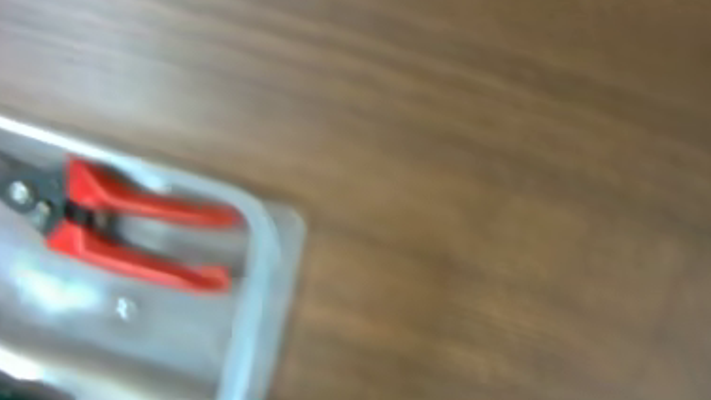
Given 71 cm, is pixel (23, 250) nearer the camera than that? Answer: yes
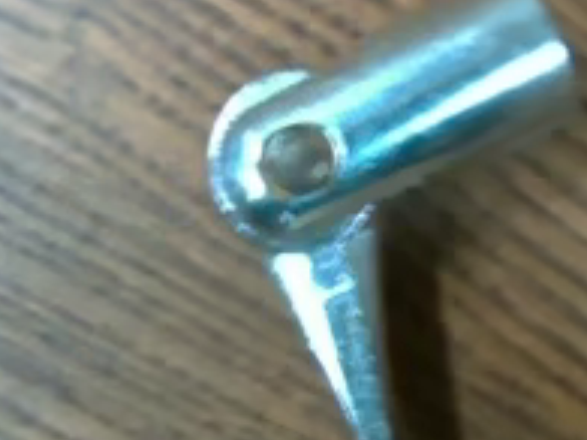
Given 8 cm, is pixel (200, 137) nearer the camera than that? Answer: no
